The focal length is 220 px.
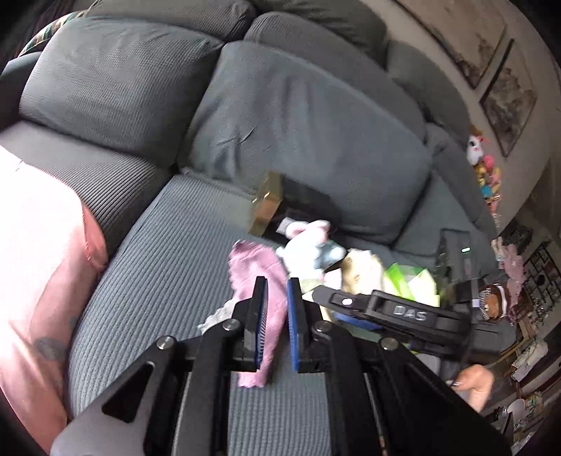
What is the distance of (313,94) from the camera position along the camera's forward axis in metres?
0.413

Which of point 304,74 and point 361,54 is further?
point 361,54

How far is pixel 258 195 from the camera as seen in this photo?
1.526 ft

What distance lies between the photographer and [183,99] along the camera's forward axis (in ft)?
1.207

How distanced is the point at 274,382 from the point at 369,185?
484 millimetres

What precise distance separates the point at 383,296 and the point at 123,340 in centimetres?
26.1

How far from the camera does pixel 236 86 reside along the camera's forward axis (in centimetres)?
38.3

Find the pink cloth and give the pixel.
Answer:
(269, 274)

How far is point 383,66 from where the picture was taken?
0.571 m

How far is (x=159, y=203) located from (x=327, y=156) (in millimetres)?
373

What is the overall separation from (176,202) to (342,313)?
1.160ft

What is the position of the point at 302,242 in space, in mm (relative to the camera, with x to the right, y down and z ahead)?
(34, 19, 344)

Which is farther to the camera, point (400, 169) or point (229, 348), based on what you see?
point (400, 169)

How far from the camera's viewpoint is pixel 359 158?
1.574ft

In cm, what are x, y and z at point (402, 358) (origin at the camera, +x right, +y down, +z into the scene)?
(4.6, 4.9, 6.1)

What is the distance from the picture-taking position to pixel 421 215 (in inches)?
26.18

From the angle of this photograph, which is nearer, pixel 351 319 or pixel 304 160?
pixel 351 319

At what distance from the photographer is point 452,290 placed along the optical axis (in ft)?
0.414
